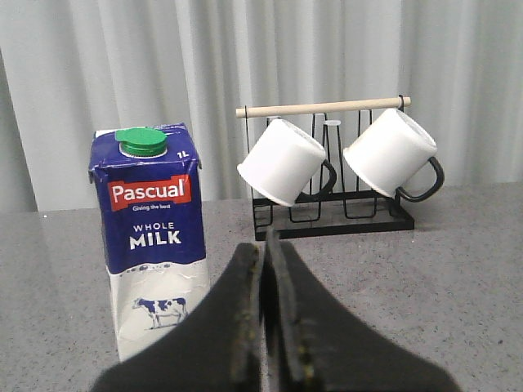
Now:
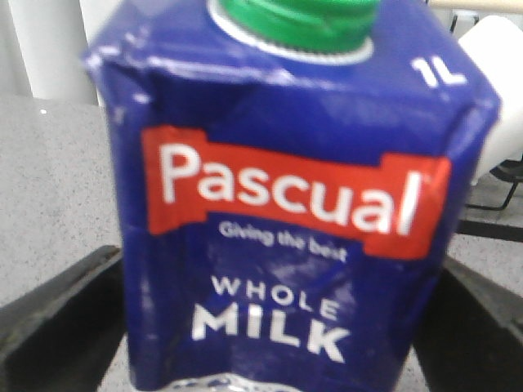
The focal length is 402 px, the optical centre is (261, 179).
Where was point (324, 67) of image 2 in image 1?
[151, 158]
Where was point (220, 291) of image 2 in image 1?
[136, 230]
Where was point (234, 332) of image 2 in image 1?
[144, 245]
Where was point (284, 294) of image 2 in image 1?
[157, 225]
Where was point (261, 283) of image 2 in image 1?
[149, 224]
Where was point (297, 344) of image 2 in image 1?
[165, 242]
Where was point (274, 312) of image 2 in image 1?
[155, 233]
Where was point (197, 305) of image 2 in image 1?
[130, 237]
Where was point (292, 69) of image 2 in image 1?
[143, 160]
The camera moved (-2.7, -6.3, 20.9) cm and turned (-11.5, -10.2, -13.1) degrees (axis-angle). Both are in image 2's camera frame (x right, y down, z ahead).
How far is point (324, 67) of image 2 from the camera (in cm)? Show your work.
Same point in image 1: (151, 158)
Lens distortion: small
Corrected for the turn = (151, 158) rotated by (11.5, 10.2, 13.1) degrees = (239, 61)
Parallax in x = 239 - 324 = -85 px
Pixels from centre = 239 - 261 = -22 px
Depth = (focal length · move right - pixels from centre · move ahead) / parallax = (402 · (-2.7) - (-22) · 20.9) / (-85) = (-1085.4 - (-459.8)) / (-85) = -625.6 / (-85) = 7.4 cm
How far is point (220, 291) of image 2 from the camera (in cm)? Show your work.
Same point in image 1: (136, 230)
Lens distortion: small
Corrected for the turn = (136, 230) rotated by (11.5, 10.2, 13.1) degrees = (212, 129)
Parallax in y = 129 - 291 = -162 px
Pixels from centre = 129 - 179 = -50 px
Depth = (focal length · move down - pixels from centre · move ahead) / parallax = (402 · (-6.3) - (-50) · 20.9) / (-162) = (-2532.6 - (-1045)) / (-162) = -1487.6 / (-162) = 9.2 cm
